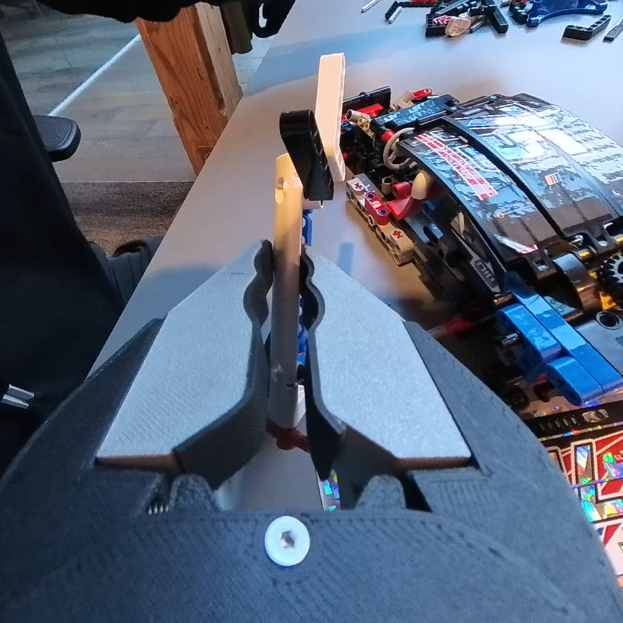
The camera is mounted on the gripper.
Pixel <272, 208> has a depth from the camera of 0.263 m.
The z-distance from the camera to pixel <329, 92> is 0.129 m.
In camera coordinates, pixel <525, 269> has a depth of 0.153 m.
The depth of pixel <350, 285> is 0.111 m.
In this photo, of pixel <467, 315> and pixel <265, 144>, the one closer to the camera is pixel <467, 315>.
